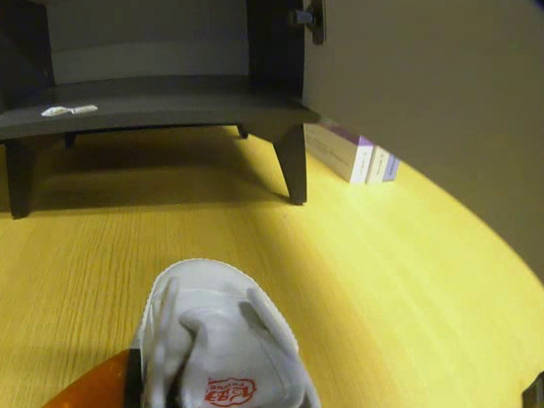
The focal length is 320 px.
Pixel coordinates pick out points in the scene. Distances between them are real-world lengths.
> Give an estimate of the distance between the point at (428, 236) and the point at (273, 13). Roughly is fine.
about 37 centimetres
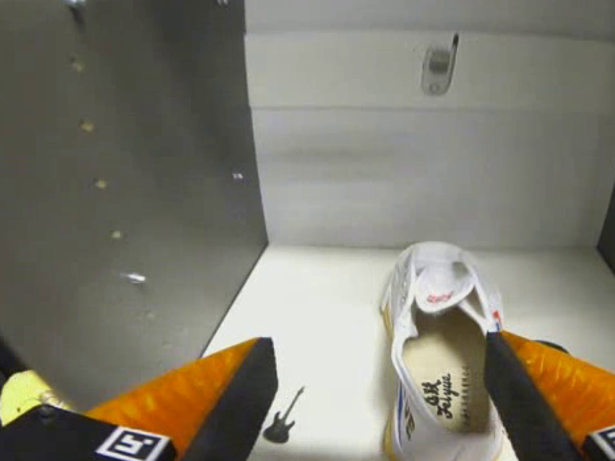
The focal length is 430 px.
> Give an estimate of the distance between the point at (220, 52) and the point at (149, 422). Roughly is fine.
about 30 centimetres
